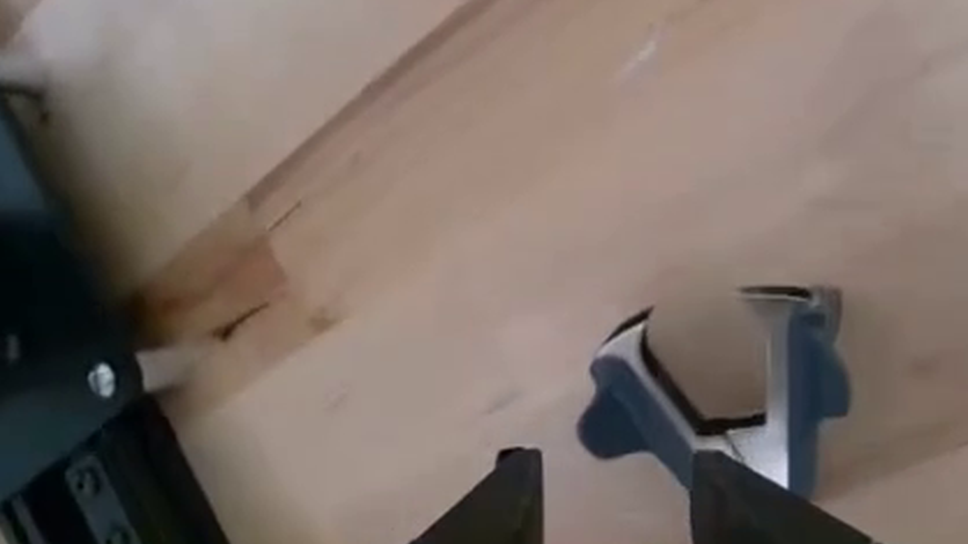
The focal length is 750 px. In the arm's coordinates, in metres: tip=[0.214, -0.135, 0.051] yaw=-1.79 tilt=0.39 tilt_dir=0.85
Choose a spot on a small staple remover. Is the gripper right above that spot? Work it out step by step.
Small staple remover: pixel (802, 390)
Going straight down, the gripper lands at: (692, 402)
Error right in the picture ≈ 0.023 m
Error up in the picture ≈ 0.006 m
Picture right, in the arm's axes = (cos(yaw), sin(yaw)) = (cos(-1.79), sin(-1.79)) = (-0.217, -0.976)
Picture up, in the arm's axes = (-sin(yaw), cos(yaw)) = (0.976, -0.217)
Move = error right · picture right + error up · picture up = 0.023 · (-0.217, -0.976) + 0.006 · (0.976, -0.217) = (0.001, -0.024) m
Goal = tip + move = (0.214, -0.135) + (0.001, -0.024) = (0.215, -0.159) m
Length of the move = √(0.001² + (-0.024)²) = 0.024 m
Lined up (within 0.02 m)? 0.024 ≥ 0.02, so no
